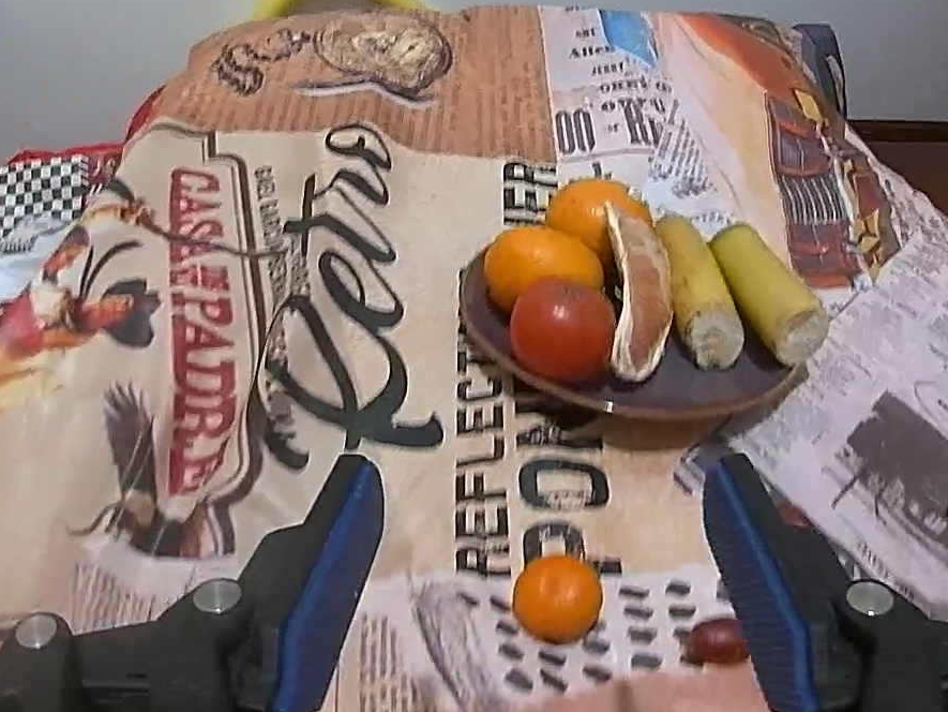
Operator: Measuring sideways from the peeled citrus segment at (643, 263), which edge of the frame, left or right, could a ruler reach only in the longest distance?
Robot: left
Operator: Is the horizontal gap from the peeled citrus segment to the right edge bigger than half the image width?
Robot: no
